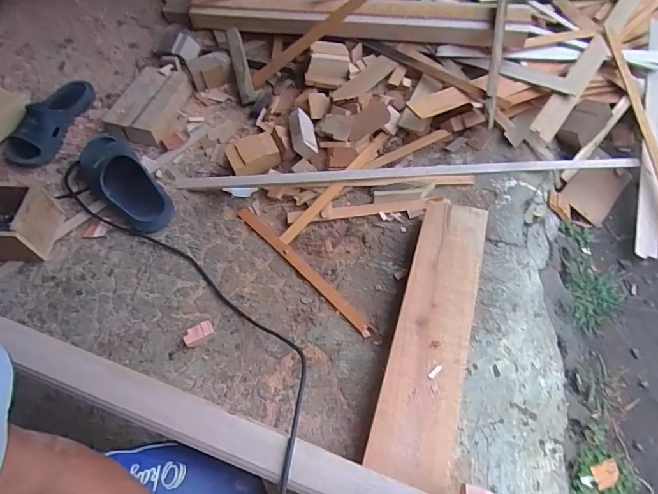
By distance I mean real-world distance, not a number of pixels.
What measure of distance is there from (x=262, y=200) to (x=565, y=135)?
80.4cm

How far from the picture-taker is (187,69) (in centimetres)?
102.0

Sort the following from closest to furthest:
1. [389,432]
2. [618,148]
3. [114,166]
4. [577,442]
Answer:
[389,432] < [577,442] < [114,166] < [618,148]

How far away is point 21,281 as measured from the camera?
0.792m

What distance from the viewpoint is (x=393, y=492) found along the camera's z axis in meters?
0.466

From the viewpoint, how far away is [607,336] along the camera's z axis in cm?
84.5

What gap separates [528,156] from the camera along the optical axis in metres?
0.980

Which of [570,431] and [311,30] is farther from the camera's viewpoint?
[311,30]

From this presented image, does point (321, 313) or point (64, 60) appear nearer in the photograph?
point (321, 313)

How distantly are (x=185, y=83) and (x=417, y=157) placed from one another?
62.2 cm

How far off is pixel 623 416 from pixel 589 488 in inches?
6.62

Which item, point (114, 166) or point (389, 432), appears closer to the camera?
point (389, 432)

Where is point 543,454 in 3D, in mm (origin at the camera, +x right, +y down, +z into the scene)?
(355, 344, 669)

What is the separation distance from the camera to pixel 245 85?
3.469 ft

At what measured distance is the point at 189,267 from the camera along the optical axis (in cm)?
81.1

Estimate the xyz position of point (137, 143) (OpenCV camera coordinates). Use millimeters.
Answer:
(-464, -249, 978)

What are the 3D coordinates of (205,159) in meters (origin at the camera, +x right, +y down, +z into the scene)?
(-0.293, -0.208, 0.959)

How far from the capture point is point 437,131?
0.930m

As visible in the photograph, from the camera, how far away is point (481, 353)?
2.361 feet

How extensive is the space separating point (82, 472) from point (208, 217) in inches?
24.31

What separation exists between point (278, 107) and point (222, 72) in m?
0.178

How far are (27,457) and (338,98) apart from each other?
0.883 metres

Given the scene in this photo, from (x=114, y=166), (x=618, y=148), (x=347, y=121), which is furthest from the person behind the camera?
(x=618, y=148)
